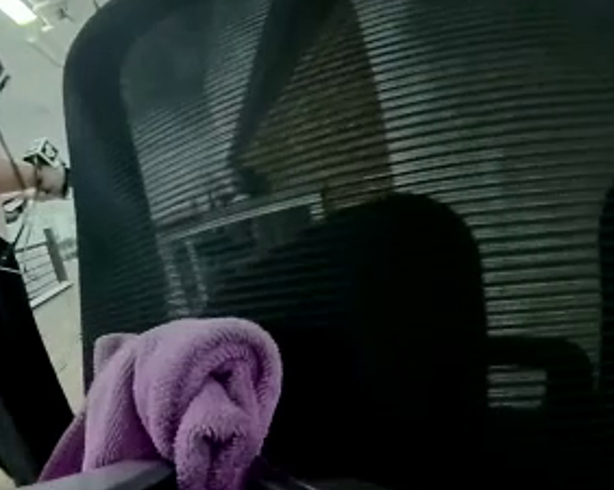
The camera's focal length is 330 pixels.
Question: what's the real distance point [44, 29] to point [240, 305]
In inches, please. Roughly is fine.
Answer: 145 inches.

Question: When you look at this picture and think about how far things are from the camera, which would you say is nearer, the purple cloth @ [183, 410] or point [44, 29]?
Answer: The purple cloth @ [183, 410].

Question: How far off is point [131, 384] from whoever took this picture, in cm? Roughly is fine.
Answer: 9 centimetres.

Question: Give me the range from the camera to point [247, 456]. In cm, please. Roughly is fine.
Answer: 8 centimetres.

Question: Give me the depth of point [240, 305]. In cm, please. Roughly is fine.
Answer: 15 centimetres.

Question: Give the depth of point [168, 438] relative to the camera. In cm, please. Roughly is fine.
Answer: 8 centimetres.

